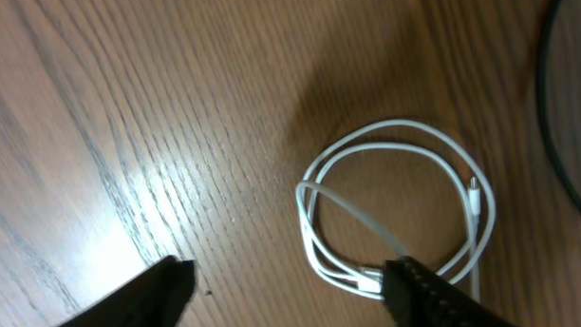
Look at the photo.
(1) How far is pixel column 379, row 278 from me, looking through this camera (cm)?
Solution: Approximately 19.1 centimeters
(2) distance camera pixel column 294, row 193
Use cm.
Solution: Approximately 17.9 centimeters
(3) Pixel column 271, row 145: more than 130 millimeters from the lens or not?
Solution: Yes
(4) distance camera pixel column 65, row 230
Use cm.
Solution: Approximately 17.6 centimeters
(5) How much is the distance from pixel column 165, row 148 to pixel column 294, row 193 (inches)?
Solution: Approximately 3.0 inches
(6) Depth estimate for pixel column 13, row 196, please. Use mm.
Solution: Approximately 170 millimeters
